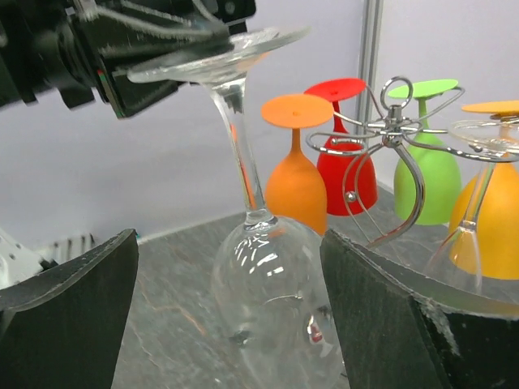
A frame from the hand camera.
Depth-wise, along the approach, the stem @ (469, 222) lies in front of the fingers by 0.09 m.
Relative to the end effector, the stem @ (469, 222) falls on the right.
